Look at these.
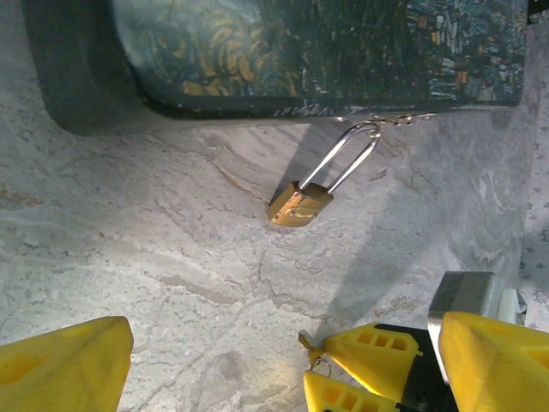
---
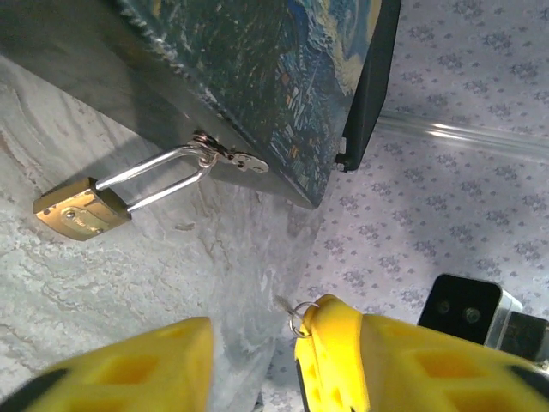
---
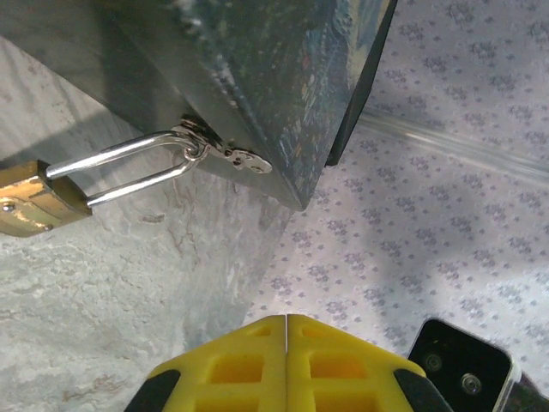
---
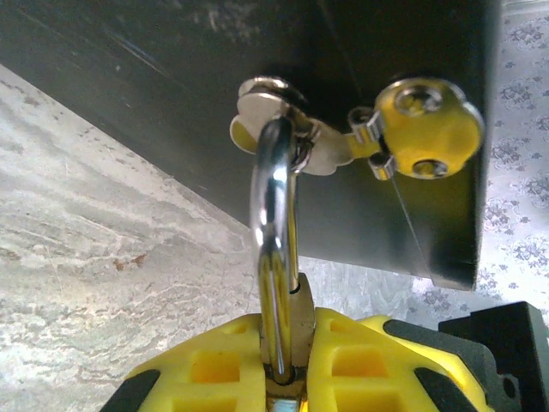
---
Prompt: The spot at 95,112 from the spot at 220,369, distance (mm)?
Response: About 73 mm.

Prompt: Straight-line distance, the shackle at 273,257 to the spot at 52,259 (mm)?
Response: About 71 mm.

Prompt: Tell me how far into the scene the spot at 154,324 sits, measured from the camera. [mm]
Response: About 130 mm.

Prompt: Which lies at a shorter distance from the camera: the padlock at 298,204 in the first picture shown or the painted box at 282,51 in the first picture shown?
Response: The painted box.

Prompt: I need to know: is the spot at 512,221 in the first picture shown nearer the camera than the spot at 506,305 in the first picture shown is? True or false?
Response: False.

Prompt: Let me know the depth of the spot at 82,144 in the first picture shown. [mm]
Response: About 127 mm.

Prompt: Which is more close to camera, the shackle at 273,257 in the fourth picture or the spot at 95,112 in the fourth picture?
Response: The shackle at 273,257 in the fourth picture.

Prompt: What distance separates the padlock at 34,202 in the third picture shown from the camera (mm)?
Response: About 106 mm.

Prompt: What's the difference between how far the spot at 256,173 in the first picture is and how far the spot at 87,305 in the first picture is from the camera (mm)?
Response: About 51 mm.

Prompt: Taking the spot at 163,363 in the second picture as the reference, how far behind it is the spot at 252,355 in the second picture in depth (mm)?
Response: About 451 mm.

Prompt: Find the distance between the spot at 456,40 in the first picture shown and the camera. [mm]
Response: About 136 mm.

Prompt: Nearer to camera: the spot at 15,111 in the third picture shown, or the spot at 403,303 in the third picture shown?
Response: The spot at 15,111 in the third picture shown.

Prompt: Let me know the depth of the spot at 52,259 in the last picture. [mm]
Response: About 95 mm.

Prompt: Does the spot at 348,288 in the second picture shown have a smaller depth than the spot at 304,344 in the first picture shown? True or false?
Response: False.

